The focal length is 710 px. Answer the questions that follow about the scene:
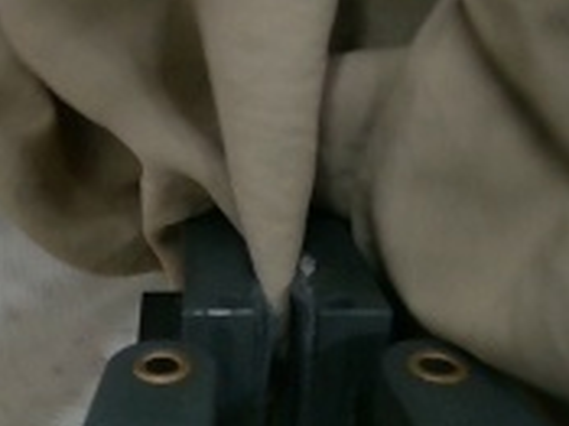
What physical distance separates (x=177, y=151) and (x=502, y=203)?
0.039m

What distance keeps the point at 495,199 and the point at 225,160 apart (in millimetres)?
32

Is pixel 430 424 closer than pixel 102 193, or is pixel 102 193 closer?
pixel 430 424

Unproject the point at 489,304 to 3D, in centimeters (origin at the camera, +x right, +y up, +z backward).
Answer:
(2.0, -0.9, -7.4)

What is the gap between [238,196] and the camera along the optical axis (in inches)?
3.27

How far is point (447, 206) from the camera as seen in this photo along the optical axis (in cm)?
7.7

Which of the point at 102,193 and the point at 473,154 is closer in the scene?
the point at 473,154

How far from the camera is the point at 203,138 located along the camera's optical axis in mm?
88

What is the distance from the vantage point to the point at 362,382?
0.264ft

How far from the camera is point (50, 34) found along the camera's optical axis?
8.6 cm

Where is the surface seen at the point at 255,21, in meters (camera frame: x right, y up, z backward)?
(-0.003, 0.022, -0.080)

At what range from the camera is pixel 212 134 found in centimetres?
8.9

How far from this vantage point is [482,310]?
0.074 meters

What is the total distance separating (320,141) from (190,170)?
0.016m

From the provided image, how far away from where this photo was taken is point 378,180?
0.084 meters

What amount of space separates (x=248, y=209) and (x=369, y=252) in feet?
0.054

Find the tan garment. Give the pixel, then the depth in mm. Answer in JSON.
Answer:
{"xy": [564, 141], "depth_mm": 69}

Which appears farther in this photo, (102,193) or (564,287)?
(102,193)
